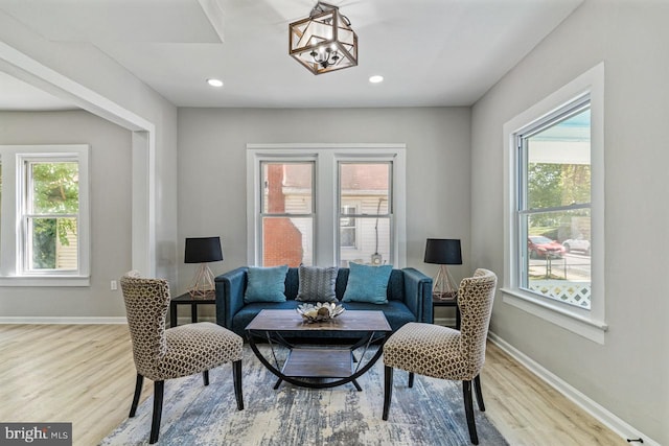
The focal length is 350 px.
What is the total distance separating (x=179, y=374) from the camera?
207 cm

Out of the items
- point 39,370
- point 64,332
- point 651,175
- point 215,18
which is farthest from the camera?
point 64,332

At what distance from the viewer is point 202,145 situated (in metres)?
4.41

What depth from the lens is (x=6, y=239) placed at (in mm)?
4344

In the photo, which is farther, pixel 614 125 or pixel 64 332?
pixel 64 332

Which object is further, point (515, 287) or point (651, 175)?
point (515, 287)

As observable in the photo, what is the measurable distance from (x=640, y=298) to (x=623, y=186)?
2.10 ft

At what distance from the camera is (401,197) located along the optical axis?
14.3 ft

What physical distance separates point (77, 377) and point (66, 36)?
2624 mm

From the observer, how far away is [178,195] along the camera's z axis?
14.4 feet

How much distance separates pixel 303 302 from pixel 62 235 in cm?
331

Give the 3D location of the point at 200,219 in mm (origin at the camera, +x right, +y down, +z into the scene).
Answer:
(-1713, -40, 4410)

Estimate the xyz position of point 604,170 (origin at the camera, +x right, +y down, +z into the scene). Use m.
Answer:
(1.69, -0.33, 2.16)

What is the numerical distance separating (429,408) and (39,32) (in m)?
3.70

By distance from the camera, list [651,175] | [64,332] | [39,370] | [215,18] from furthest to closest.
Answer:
[64,332], [39,370], [215,18], [651,175]

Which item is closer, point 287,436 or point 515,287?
point 287,436

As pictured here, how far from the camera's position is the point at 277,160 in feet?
14.6

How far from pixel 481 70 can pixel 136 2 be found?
2.91 m

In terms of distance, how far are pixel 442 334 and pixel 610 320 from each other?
997mm

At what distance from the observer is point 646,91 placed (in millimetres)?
1869

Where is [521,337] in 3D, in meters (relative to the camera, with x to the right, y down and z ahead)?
(1.69, 1.04, 3.14)

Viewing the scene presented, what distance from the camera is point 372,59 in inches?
123

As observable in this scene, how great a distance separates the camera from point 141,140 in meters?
3.73
